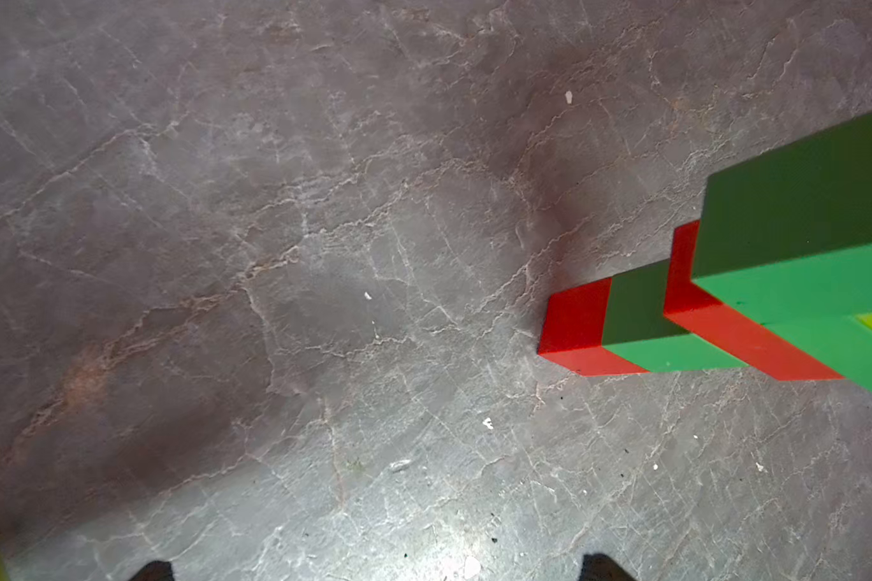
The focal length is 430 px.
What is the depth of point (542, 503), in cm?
20.9
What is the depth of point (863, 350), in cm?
12.0
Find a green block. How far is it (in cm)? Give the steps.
Location: (830, 220)
Opposite edges: (823, 131), (842, 315)
Span in pixels = sqrt((842 - 823)^2 + (315 - 131)^2) = 185 px
Physical span: about 4.3 cm
Depth = focal length * physical span / span in pixels = 430 * 4.3 / 185 = 10.0 cm
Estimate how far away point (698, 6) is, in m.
0.30
